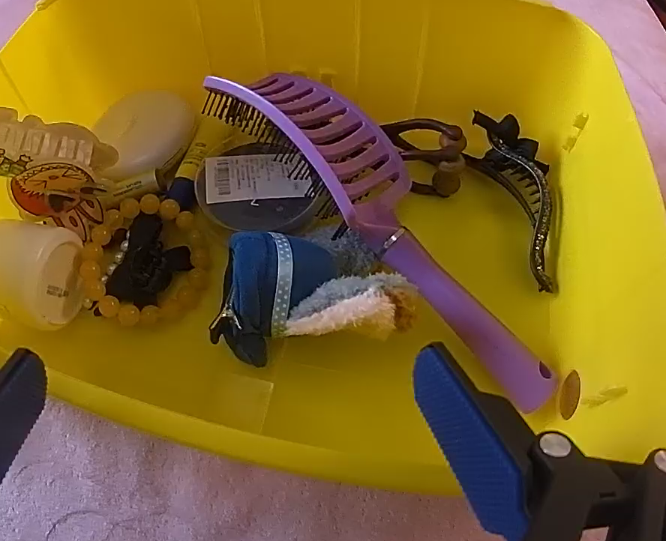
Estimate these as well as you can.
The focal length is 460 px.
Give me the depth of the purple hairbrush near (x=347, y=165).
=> 0.220m.
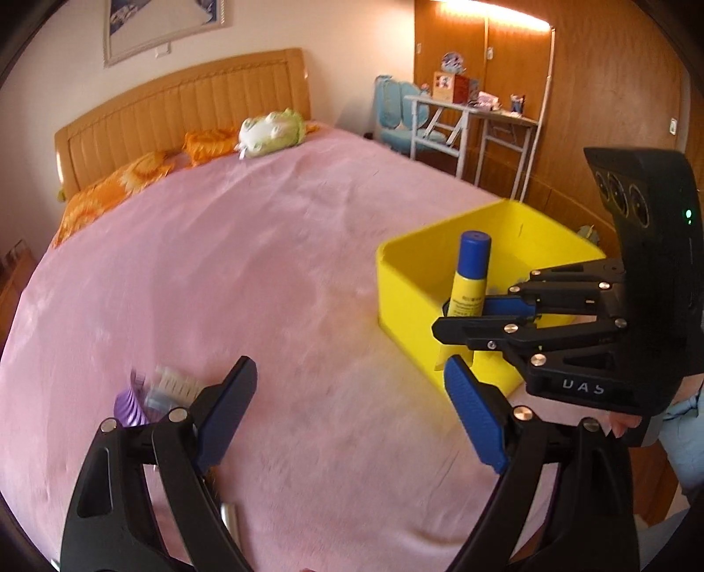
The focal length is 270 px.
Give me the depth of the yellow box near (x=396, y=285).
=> 0.303m.
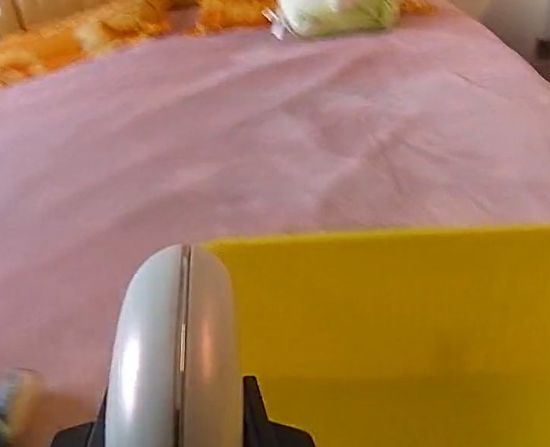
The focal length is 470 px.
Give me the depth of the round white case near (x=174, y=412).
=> 0.071m.
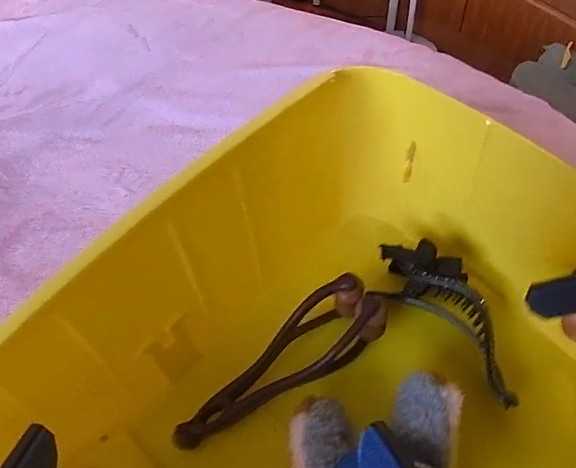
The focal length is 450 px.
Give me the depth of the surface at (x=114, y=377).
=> 0.198m.
